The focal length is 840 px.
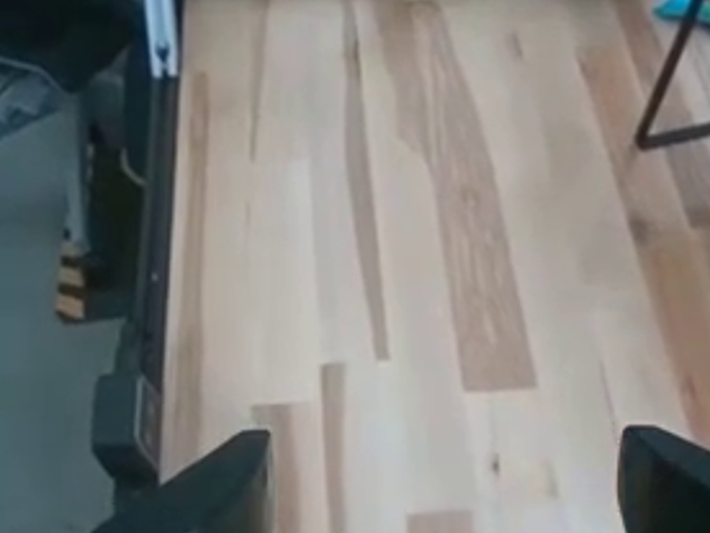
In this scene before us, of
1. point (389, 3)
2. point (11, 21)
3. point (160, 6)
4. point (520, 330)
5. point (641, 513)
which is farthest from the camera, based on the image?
point (11, 21)

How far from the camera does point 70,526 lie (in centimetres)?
130.7

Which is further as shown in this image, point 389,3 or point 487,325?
point 389,3

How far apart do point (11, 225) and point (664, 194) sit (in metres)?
1.387

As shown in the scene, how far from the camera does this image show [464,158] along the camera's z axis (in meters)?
0.624

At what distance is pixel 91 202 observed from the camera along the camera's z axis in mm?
1592

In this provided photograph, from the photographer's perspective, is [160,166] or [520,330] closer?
[520,330]

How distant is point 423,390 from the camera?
0.515 metres

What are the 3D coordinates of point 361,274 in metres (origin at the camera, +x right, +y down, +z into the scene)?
(0.004, 0.006, 0.565)

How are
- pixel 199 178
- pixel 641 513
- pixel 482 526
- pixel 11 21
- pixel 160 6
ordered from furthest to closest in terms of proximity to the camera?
pixel 11 21, pixel 160 6, pixel 199 178, pixel 482 526, pixel 641 513

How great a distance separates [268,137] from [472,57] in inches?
7.16

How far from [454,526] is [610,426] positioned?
0.116 m

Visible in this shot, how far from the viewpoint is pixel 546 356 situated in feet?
1.730

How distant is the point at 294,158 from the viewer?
2.053 feet

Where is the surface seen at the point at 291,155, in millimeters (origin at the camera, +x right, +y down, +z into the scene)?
(-47, -81, 627)

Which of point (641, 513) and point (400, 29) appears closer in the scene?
point (641, 513)

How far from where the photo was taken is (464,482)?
480 millimetres

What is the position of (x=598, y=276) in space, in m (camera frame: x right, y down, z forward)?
(0.164, 0.007, 0.562)

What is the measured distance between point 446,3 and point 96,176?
1085 mm

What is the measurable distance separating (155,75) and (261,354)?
0.882 ft

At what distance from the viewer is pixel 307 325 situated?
543mm

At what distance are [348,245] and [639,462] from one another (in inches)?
19.04

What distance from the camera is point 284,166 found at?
0.621m
